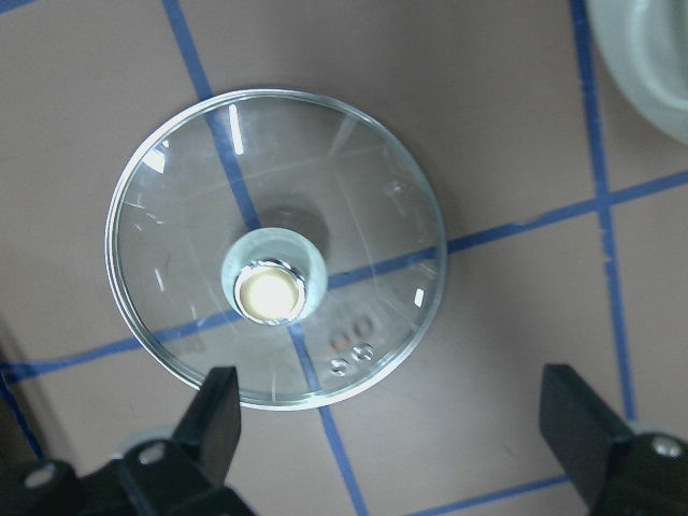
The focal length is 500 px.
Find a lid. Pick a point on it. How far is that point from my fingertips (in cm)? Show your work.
Where the fingertips would meet: at (389, 378), depth ≈ 15.9 cm
Lid: at (274, 246), depth ≈ 31.1 cm
Ahead = object depth − fingertip depth = 31.1 − 15.9 = 15.2 cm
Right of the fingertips ≈ -6.0 cm
Down from the fingertips ≈ -4.5 cm
Total distance = √(ahead² + right² + down²) = √(15.2² + (-6.0)² + (-4.5)²) = 16.9 cm
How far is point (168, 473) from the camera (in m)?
0.093
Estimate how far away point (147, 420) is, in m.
0.398
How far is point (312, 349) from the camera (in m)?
0.383
